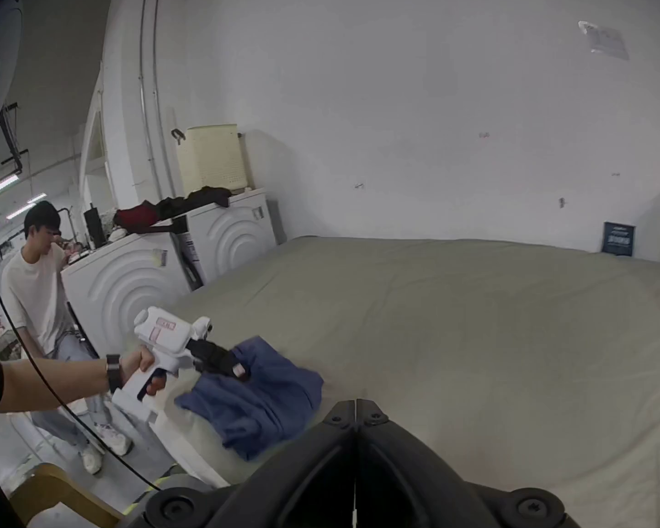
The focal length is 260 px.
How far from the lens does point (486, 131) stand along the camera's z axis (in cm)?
87.1

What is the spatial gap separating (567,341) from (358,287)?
57.3 cm

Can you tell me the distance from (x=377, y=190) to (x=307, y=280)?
0.644 m

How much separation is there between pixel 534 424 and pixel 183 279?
1.346 meters

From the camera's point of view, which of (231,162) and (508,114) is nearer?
(508,114)

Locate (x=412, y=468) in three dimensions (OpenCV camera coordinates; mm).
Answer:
(22, 56, 54)

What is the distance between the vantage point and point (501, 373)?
34.8 cm

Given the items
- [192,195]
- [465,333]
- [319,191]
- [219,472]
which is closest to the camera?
[219,472]

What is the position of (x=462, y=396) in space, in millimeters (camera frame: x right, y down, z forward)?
(207, 205, 335)

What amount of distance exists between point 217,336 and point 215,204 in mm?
837

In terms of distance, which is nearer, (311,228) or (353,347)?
(353,347)

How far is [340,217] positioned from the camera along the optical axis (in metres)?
1.456

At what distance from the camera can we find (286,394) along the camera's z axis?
37.0cm

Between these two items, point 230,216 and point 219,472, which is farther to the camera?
point 230,216

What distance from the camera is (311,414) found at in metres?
0.358

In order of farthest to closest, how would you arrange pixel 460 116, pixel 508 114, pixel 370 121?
pixel 370 121 > pixel 460 116 > pixel 508 114

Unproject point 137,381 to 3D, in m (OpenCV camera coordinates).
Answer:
(-0.334, 0.185, 0.335)

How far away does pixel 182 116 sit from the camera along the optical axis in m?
1.777

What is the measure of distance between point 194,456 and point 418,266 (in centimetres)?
80.7

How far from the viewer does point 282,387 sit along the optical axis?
15.03 inches

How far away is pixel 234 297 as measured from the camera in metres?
0.893

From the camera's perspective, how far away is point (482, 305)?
0.542 metres

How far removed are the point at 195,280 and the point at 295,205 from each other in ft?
2.474
